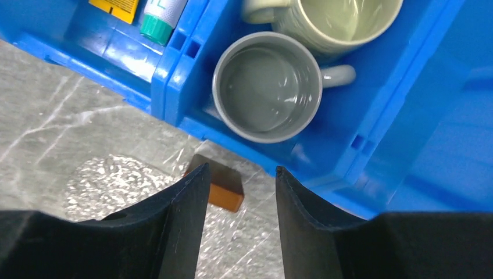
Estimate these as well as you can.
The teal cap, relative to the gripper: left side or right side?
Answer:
Easy: left.
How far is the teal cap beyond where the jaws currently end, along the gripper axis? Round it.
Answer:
It's 6 inches.
